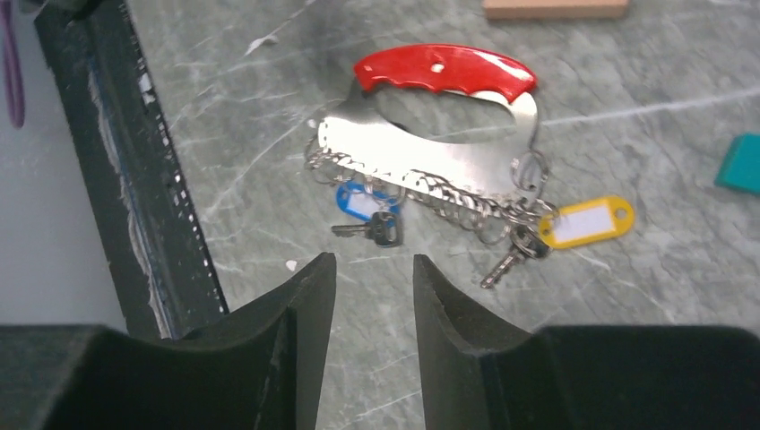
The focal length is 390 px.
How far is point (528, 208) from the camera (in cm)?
22.7
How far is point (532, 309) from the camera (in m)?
0.227
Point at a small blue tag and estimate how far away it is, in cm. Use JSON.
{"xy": [357, 203], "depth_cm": 26.9}
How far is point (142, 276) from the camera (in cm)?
35.0
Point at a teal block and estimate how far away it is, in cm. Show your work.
Location: (739, 169)
Opposite edges: (737, 137), (737, 188)
Apparent size = 188 − 137 = 51 px
True size ≈ 2.5 cm
Distance from the camera = focal length × true size / apparent size = 390 × 2.5 / 51 = 19.1 cm
